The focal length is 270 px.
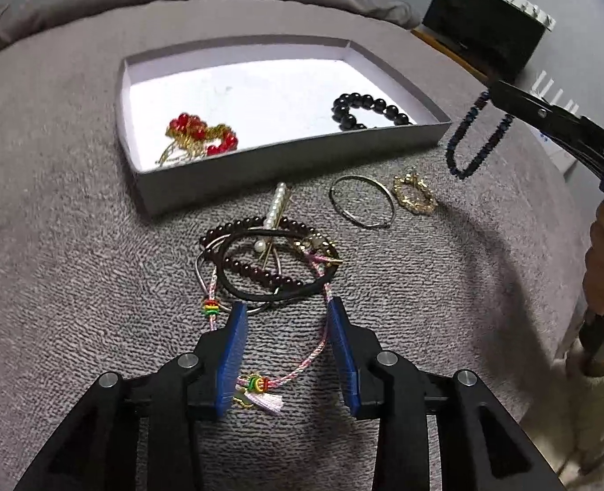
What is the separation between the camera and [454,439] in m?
0.05

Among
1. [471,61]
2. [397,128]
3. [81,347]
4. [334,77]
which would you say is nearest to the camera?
[81,347]

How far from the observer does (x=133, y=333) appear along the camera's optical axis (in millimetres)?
106

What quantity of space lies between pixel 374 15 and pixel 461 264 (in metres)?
0.95

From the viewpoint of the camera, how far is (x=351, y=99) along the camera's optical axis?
244mm

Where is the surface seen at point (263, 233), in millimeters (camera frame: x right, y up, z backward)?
(-21, 6, -149)

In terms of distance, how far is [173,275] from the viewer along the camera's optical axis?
0.13 m

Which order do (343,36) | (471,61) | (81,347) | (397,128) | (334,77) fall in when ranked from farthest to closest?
(471,61) > (343,36) > (334,77) > (397,128) > (81,347)

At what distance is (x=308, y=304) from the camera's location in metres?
0.14

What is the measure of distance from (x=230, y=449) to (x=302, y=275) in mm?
95

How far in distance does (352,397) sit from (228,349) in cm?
4.2

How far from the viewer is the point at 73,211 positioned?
12.6 centimetres

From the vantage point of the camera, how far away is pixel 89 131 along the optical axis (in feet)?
0.52

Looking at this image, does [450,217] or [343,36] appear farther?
[343,36]

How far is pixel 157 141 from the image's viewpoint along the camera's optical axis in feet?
0.56

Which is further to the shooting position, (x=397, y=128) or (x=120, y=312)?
(x=397, y=128)

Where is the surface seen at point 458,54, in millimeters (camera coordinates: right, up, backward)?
(896, 1057, -1067)

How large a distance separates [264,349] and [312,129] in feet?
0.58

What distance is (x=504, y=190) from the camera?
0.25 metres

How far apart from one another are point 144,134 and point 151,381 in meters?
0.18

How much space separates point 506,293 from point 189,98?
1.055 ft

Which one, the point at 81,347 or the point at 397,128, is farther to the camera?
the point at 397,128

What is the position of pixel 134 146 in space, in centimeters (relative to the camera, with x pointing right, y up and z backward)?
(-11.7, 6.9, -15.7)
